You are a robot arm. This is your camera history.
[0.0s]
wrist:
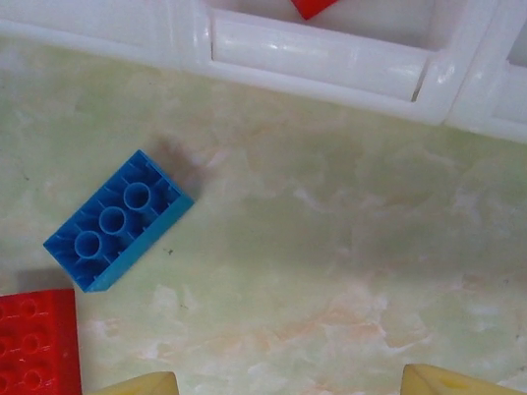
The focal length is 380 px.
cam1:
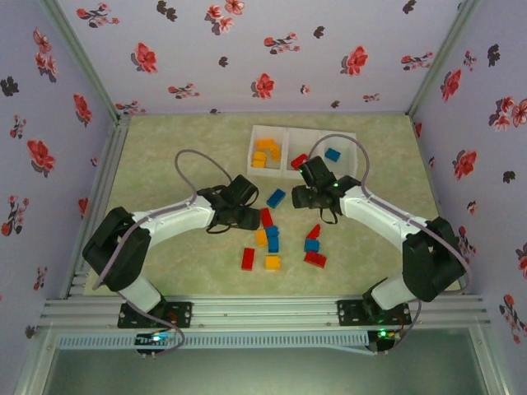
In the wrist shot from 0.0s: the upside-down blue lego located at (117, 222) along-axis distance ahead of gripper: 10 cm
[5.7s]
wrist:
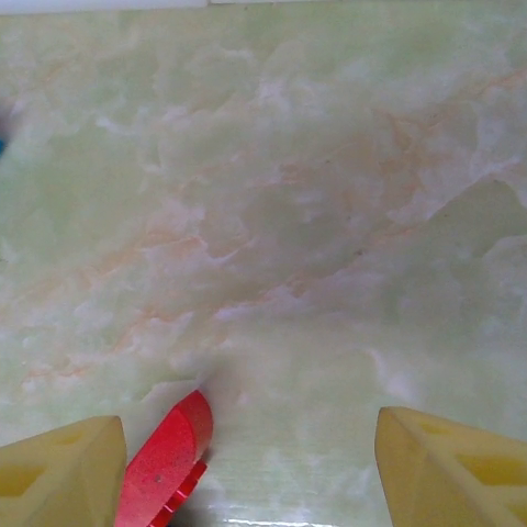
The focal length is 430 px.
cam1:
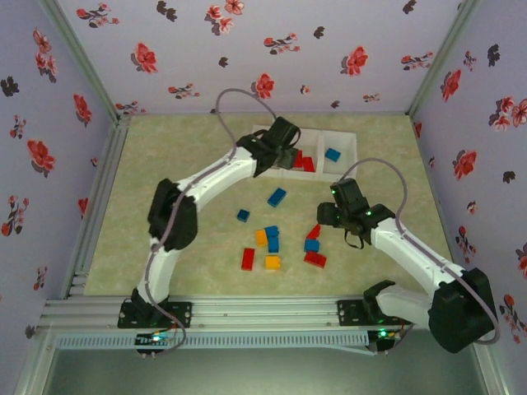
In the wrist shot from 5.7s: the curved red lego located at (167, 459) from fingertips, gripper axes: 3 cm left, 5 cm down and 4 cm forward
